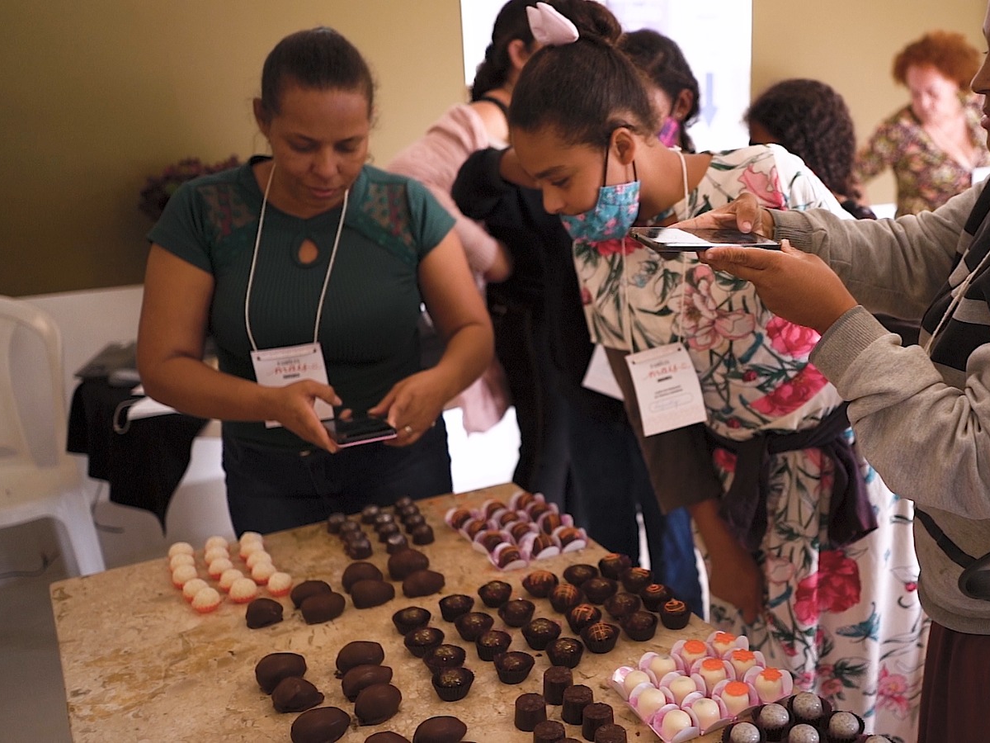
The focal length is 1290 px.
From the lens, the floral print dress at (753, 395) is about 1.8 meters away.
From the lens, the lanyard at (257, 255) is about 1.9 meters away.
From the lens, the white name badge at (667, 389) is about 1.8 meters away.
